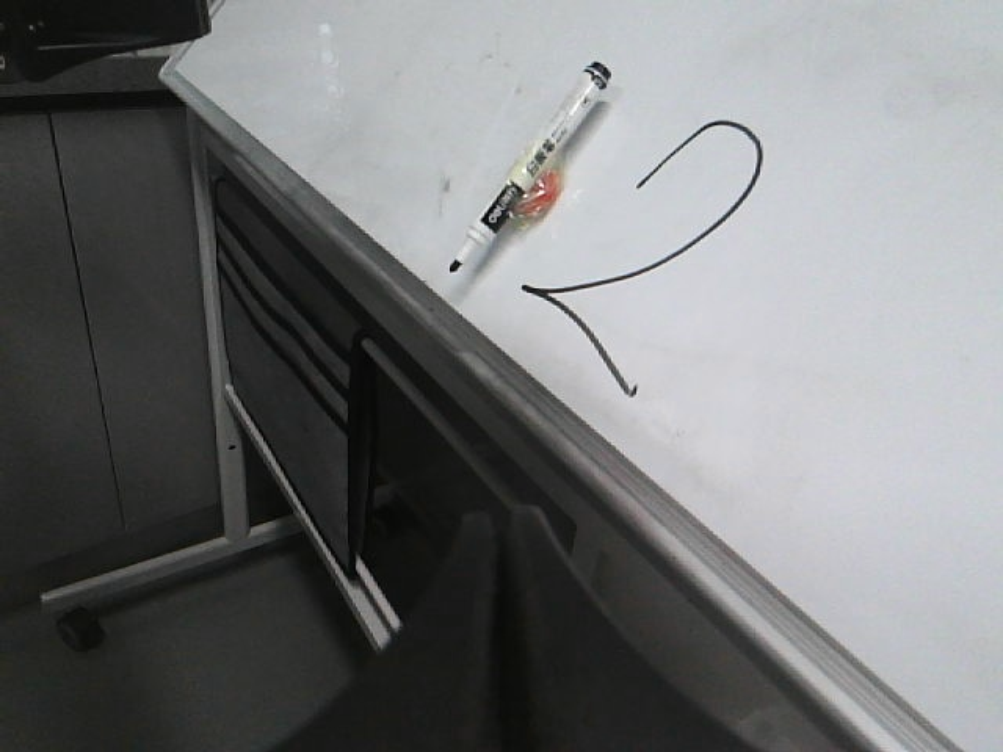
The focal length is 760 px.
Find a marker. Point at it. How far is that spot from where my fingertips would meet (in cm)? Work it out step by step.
Where the fingertips would meet: at (512, 568), depth ~ 11.7 cm
Marker: at (593, 79), depth ~ 41.3 cm
Ahead = object depth - fingertip depth = 41.3 - 11.7 = 29.6 cm
Right of the fingertips ~ 4.5 cm
Down from the fingertips ~ -18.2 cm
Straight-line distance = sqrt(ahead**2 + right**2 + down**2) = sqrt(29.6**2 + 4.5**2 + (-18.2)**2) = 35.0 cm
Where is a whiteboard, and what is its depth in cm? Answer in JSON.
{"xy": [812, 356], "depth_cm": 30.5}
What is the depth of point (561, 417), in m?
0.358
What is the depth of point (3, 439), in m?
1.055
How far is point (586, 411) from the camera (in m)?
0.354
